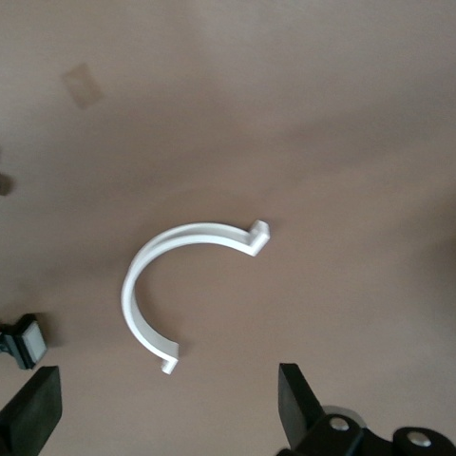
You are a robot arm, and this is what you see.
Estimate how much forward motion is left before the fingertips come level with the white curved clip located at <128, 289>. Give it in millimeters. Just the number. 193
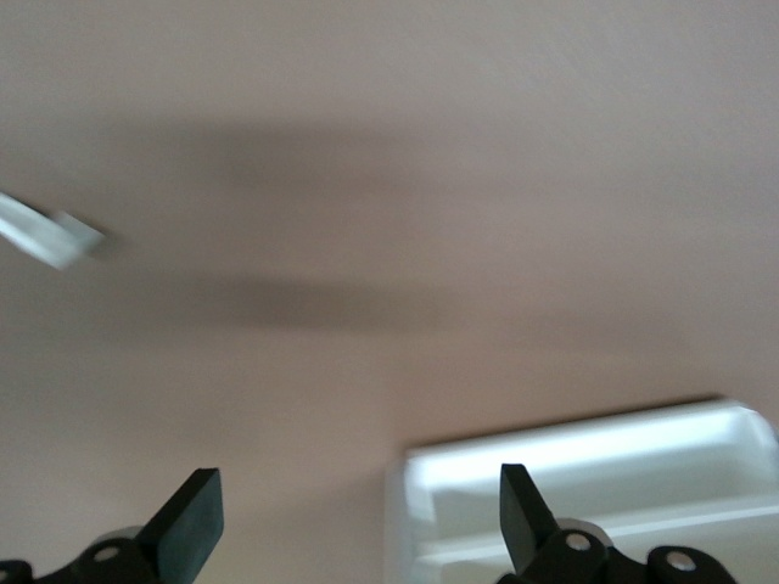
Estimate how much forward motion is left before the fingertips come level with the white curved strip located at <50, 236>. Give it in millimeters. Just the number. 134
